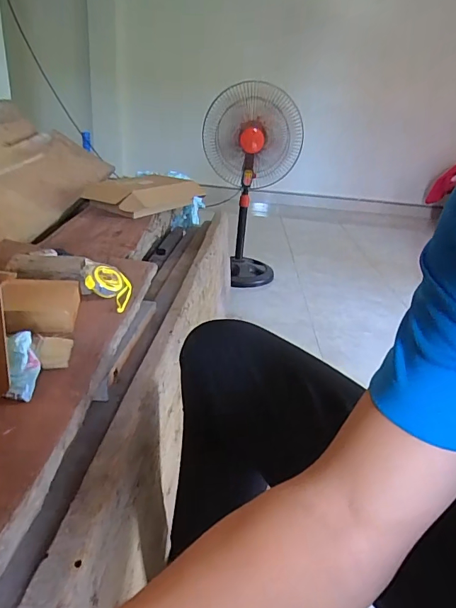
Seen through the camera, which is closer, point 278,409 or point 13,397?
point 13,397

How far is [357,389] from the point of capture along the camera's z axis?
1.743 feet

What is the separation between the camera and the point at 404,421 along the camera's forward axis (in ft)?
0.798

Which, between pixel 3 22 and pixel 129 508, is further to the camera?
pixel 3 22

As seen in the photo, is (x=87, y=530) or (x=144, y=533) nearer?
(x=87, y=530)

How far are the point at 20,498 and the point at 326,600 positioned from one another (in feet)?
0.897

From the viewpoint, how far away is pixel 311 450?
531mm

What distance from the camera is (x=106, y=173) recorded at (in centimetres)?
161.5

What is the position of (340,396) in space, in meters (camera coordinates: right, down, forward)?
(0.145, 0.119, 0.529)

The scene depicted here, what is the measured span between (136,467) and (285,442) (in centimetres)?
19.6

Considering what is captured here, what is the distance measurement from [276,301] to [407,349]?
1.571 metres

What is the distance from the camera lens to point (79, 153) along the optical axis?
161.5cm

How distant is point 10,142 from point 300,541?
1.620 m

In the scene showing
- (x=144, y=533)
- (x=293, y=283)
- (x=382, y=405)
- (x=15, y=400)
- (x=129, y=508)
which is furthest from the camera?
(x=293, y=283)

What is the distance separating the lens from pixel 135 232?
3.658 ft

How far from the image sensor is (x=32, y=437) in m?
0.437

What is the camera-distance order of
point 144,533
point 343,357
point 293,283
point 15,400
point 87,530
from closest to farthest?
point 87,530 < point 15,400 < point 144,533 < point 343,357 < point 293,283

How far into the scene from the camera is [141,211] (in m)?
1.231

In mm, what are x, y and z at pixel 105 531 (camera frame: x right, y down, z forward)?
(-130, 240, 434)

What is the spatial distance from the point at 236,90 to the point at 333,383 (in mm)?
1385

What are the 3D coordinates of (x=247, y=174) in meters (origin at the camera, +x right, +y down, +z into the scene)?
(0.082, -0.546, 1.735)

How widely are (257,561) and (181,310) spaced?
0.641 metres

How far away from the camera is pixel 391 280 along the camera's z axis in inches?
84.15
